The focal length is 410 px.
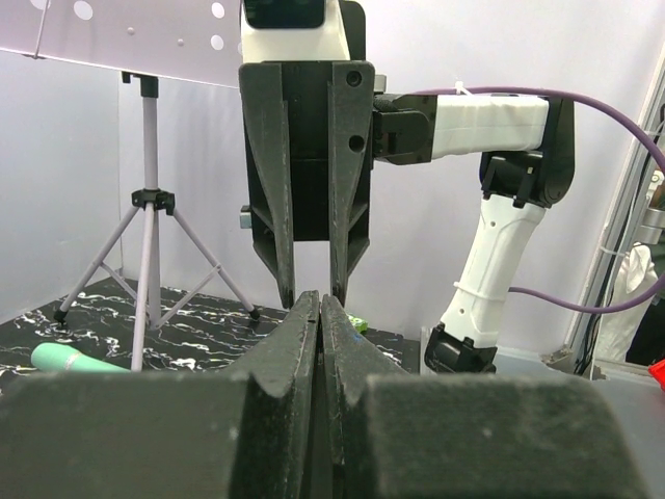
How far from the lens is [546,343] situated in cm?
83.3

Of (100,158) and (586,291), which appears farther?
(100,158)

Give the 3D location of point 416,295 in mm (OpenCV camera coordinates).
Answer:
(193, 91, 864)

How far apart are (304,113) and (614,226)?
2.392ft

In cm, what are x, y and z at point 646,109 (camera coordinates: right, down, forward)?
(53.7, -23.8, 67.0)

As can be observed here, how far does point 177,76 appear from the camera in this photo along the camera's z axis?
558 millimetres

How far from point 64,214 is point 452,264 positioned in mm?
804

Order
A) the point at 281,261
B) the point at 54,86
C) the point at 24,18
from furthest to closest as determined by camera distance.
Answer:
the point at 54,86, the point at 24,18, the point at 281,261

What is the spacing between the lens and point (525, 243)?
0.507 meters

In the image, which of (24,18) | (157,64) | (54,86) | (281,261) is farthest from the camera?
(54,86)

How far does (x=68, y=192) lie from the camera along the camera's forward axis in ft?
2.719

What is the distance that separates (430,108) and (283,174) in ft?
0.673

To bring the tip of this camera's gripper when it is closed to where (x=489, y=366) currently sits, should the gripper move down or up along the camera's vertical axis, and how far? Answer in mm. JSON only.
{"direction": "down", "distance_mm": 137}

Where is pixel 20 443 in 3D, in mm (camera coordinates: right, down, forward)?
(-23, 14, 30)

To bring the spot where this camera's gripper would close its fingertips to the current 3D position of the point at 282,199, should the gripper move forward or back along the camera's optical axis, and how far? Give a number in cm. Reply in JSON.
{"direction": "forward", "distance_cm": 4.2}

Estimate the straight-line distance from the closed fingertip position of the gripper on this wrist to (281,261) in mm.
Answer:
39

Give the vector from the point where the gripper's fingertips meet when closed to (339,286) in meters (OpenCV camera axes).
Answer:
(0.008, -0.003, 0.032)

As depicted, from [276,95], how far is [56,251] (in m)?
0.825

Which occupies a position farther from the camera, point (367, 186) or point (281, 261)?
point (367, 186)

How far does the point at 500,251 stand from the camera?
0.503 meters

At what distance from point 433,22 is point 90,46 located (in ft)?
1.824

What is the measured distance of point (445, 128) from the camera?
36.6 cm

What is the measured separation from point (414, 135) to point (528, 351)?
691mm

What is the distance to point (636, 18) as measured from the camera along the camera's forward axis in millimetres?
656

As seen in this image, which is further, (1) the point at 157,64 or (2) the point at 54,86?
(2) the point at 54,86

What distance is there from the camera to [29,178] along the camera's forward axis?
740 mm

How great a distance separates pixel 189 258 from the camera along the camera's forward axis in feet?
3.137
